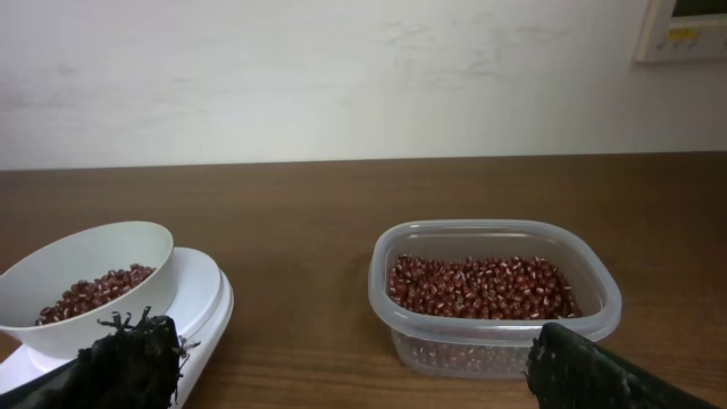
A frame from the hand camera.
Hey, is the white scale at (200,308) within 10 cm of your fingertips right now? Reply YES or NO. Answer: NO
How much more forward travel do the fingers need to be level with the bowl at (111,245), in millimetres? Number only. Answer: 207
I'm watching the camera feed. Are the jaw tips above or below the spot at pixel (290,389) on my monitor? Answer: above
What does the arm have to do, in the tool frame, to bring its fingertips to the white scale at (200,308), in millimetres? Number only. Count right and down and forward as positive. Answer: -130, 129, 161
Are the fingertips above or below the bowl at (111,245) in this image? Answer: below
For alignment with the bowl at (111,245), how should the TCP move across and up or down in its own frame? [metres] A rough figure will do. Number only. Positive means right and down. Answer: -0.22, 0.10
